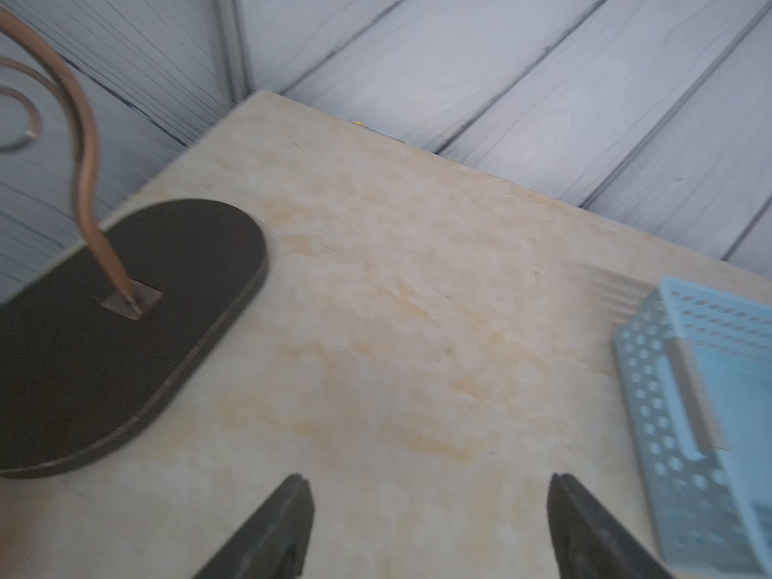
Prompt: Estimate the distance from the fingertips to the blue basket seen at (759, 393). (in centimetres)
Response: 43.8 cm

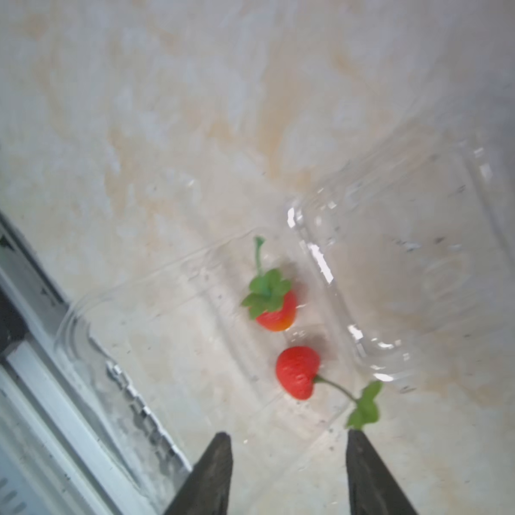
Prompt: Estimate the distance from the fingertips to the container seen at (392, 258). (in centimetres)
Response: 9.6 cm

